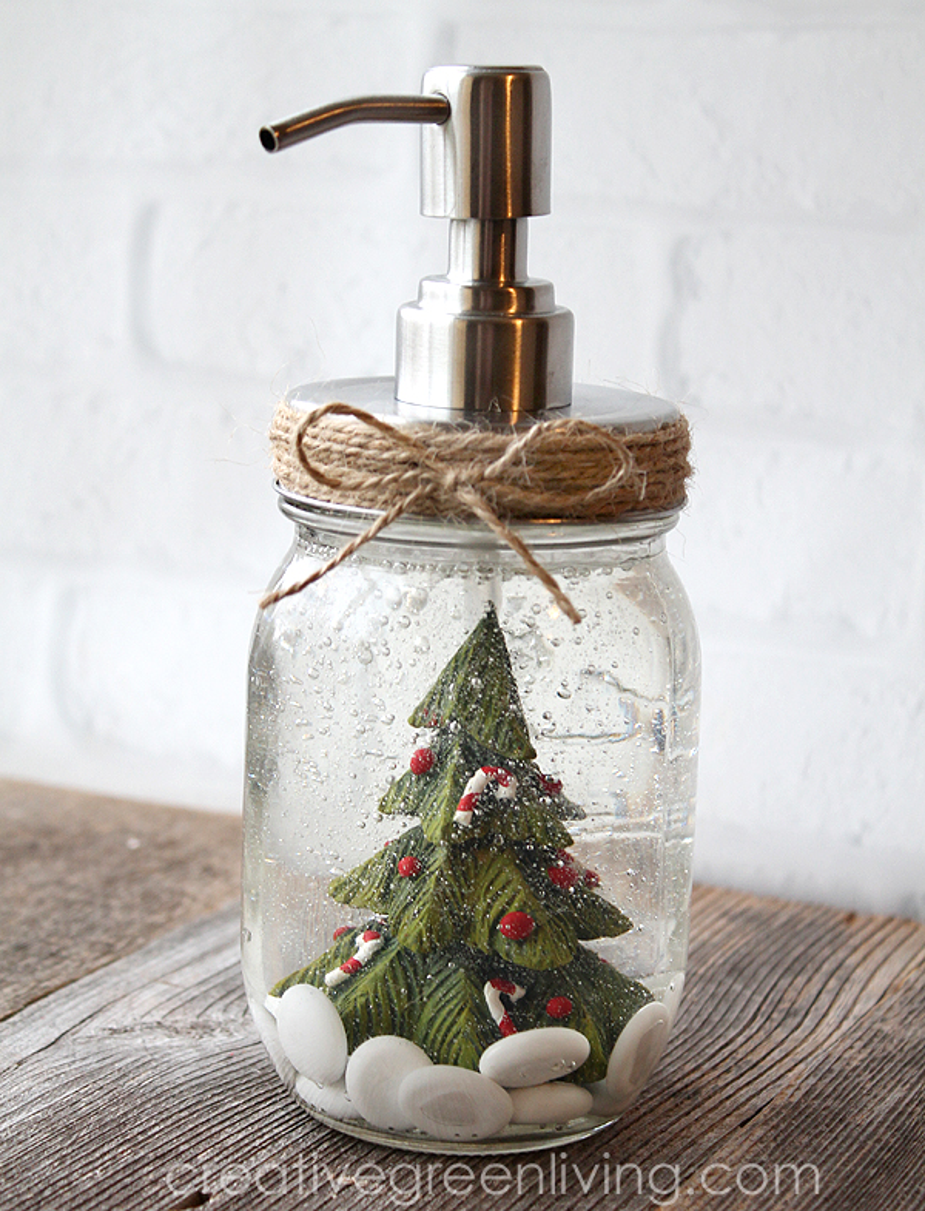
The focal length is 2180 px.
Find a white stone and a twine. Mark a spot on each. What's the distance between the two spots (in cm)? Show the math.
White stone: pixel (455, 1103), depth ≈ 38.9 cm
Twine: pixel (477, 475), depth ≈ 37.5 cm
Gap across the image ≈ 11.1 cm
Depth gap = 38.9 - 37.5 = 1.4 cm
Total distance = sqrt(gap across the image^2 + depth gap^2) = sqrt(11.1^2 + 1.4^2) = 11.2 cm
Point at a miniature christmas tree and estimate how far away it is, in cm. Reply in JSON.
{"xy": [477, 889], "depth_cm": 38.9}
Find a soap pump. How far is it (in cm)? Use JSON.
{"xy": [504, 684], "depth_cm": 39.5}
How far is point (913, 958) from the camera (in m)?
0.507
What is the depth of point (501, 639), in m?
0.397
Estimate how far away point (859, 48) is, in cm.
51.0
